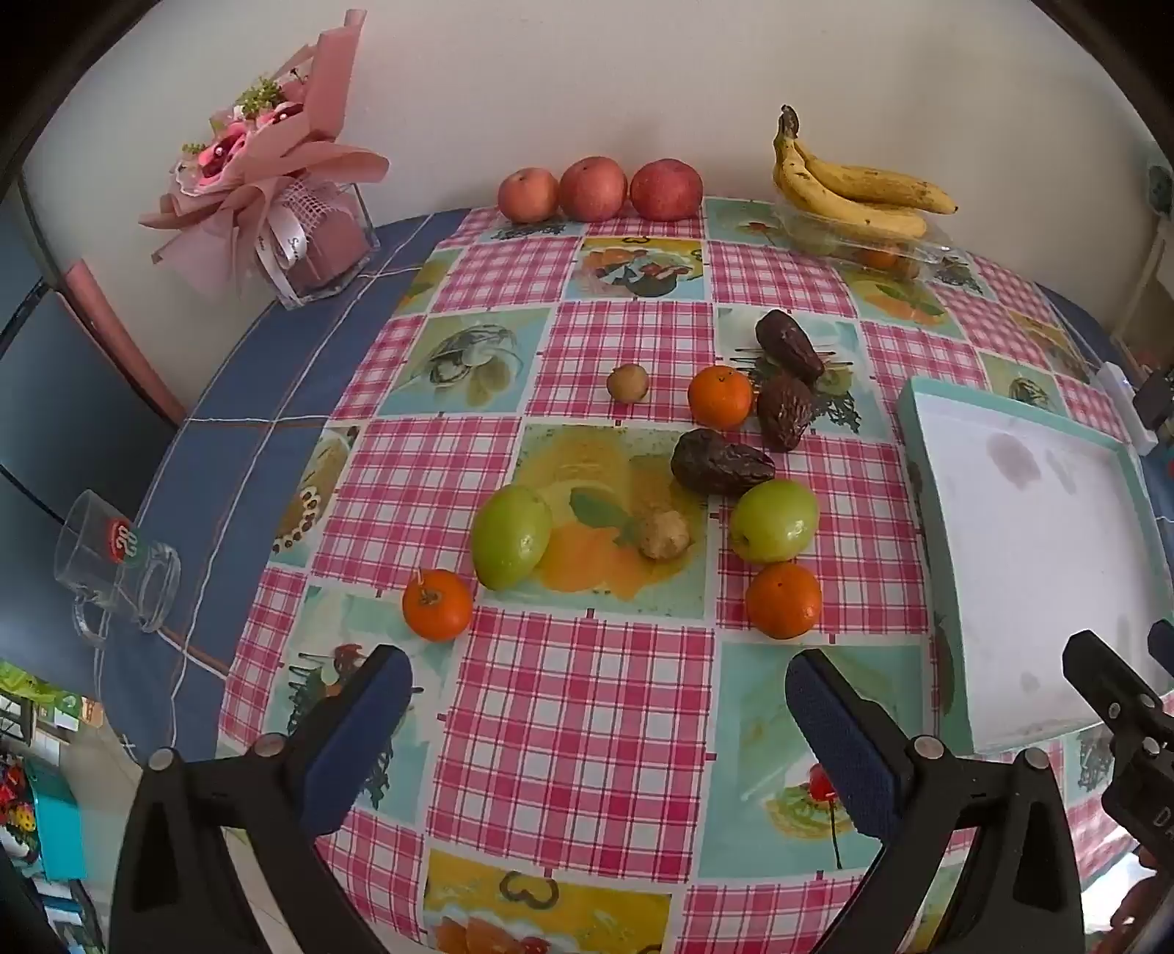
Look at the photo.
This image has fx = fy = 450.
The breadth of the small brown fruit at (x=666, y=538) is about 1.0 in.
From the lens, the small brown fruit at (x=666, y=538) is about 8.3 in away.
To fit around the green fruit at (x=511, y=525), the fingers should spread 1.5 in.
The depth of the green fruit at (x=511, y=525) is 8.2 in.
